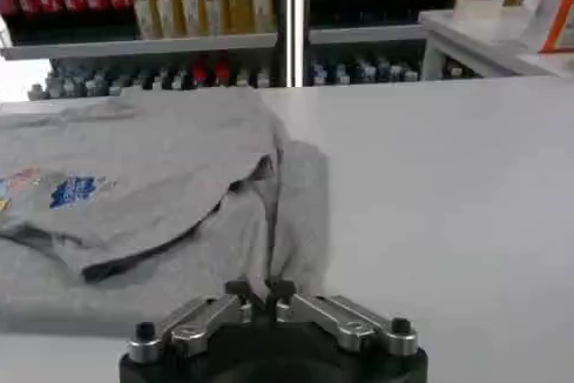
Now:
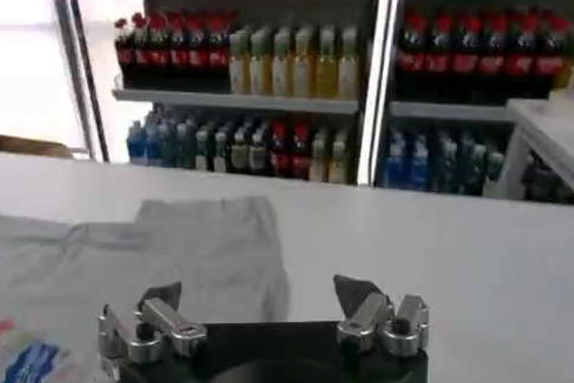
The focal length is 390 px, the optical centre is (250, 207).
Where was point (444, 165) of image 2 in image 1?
hidden
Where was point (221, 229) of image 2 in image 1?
[170, 138]
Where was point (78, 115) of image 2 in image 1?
out of view
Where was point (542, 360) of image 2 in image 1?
[527, 188]
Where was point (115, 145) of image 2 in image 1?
hidden
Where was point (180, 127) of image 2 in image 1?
[88, 84]
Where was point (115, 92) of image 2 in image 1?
[3, 50]
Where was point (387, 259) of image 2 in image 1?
[356, 136]
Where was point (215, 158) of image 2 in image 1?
hidden
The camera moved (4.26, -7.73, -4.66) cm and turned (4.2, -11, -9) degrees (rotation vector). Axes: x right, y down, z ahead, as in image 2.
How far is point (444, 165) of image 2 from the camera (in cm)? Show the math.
Match in image 1: hidden, so can't triangulate
Estimated depth ~ 124.2 cm
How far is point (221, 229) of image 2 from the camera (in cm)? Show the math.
Match in image 1: (170, 138)
Lens distortion: small
Without the rotation = (170, 138) rotated by (-4.2, 11, 9) degrees = (255, 163)
Parallax in y = 163 - 229 = -66 px
Pixels from centre = 163 - 207 = -44 px
Depth = (focal length * move down - pixels from centre * move ahead) / parallax = (390 * (-7.73) - (-44) * (-4.66)) / (-66) = (-3014.7 - 205.04) / (-66) = -3219.74 / (-66) = 48.8 cm
